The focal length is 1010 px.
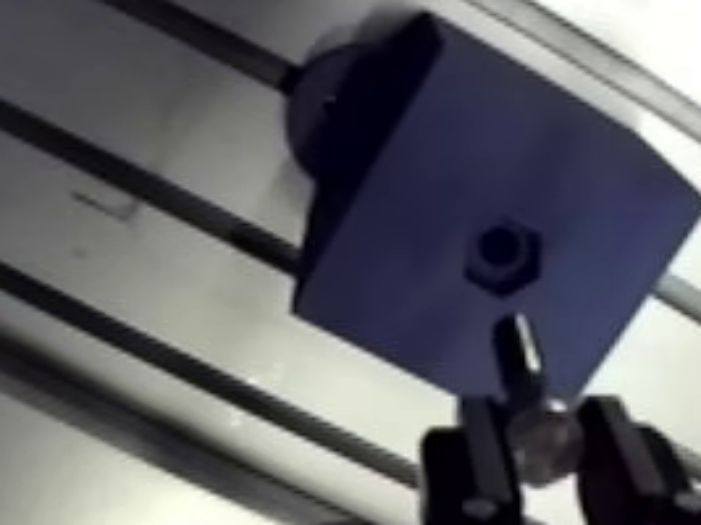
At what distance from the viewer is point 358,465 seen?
0.34 metres

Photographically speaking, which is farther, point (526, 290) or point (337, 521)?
point (337, 521)

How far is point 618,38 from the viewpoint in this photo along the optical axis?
0.934 ft

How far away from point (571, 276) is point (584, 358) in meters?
0.02

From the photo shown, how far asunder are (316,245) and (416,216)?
0.102 feet

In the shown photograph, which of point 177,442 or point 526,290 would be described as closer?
point 526,290

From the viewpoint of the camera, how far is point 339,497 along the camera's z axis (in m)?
0.34

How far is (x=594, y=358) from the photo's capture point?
243 mm

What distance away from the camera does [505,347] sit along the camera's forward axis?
19.7 cm

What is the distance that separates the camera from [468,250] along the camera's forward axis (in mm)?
240

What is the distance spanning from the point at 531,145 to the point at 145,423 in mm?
175

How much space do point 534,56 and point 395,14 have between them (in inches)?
1.67

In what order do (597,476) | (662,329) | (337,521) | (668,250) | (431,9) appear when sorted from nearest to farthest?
(597,476)
(668,250)
(431,9)
(662,329)
(337,521)

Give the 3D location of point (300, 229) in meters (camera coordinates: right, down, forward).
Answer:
(-0.015, -0.010, 0.307)

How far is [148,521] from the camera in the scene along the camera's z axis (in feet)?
1.09

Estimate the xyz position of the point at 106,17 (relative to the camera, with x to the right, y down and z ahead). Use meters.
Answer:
(-0.072, -0.073, 0.285)

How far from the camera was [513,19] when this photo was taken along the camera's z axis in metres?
0.29

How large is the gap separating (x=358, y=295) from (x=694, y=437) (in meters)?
0.16

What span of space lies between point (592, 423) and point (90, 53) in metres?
0.19

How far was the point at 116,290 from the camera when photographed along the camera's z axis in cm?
31.6

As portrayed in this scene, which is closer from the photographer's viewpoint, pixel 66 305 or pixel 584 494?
pixel 584 494

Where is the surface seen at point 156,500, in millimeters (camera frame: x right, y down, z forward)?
(-66, 79, 329)

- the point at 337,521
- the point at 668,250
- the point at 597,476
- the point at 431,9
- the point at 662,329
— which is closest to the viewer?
the point at 597,476
